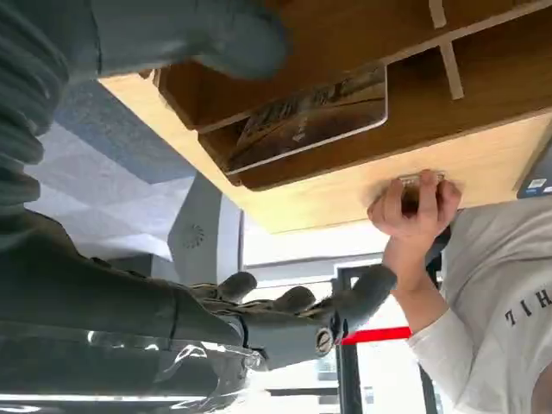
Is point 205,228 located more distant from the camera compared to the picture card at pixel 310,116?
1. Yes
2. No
1
